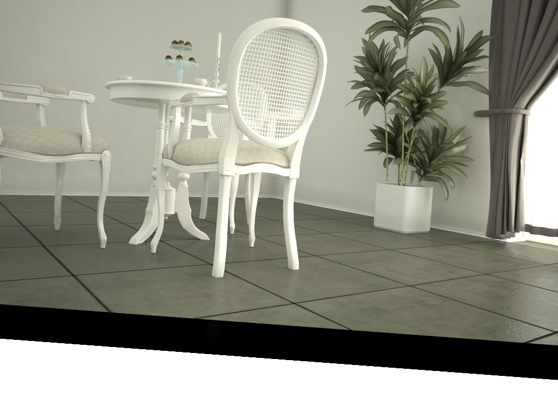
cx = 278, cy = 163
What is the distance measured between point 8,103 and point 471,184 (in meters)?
4.01

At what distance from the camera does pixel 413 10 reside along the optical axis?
360 centimetres

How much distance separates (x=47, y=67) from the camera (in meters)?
4.43

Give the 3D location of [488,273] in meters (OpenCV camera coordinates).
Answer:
(1.04, 0.54, 2.39)

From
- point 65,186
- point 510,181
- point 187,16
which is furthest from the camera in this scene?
point 187,16

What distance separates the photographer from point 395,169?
4.46 metres

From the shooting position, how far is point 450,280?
85.7 inches

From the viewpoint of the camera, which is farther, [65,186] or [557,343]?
[65,186]

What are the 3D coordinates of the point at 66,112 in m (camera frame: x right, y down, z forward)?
(-2.01, -0.49, 4.54)

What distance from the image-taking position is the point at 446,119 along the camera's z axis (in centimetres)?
404

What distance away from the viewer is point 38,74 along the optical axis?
4.39m

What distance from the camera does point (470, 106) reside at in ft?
12.7

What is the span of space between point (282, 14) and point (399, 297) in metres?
4.75

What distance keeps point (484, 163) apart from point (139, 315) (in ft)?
9.74

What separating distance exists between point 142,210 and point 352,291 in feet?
7.89

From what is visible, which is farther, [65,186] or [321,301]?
[65,186]

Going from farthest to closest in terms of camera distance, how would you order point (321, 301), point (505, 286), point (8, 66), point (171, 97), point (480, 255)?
point (8, 66) > point (480, 255) > point (171, 97) > point (505, 286) > point (321, 301)

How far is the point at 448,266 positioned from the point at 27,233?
7.30 feet

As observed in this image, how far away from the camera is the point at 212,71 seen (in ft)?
17.8

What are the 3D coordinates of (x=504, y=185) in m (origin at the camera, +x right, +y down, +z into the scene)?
(1.53, 0.14, 3.26)

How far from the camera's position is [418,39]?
4322 millimetres

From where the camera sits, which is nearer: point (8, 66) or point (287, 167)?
point (287, 167)

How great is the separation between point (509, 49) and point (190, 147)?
247cm
